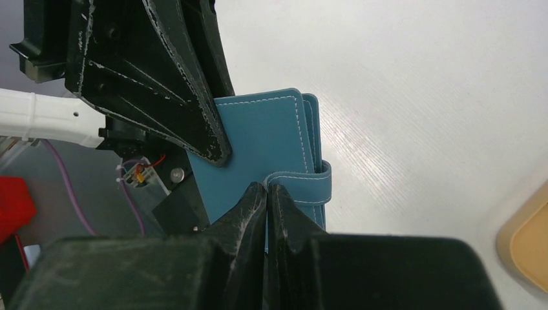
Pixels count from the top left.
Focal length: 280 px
**Question:** As seen in the photo, which lies farther from the camera: the spot at pixel (167, 106) or the spot at pixel (396, 159)?
**Answer:** spot at pixel (396, 159)

**Question:** Say the depth of the spot at pixel (326, 144). I need it in inches. No need to be exact.
**Answer:** 18

**Question:** The spot at pixel (474, 144): how much farther than the spot at pixel (98, 244)? I need it in inches. No need to be exact.
**Answer:** 15

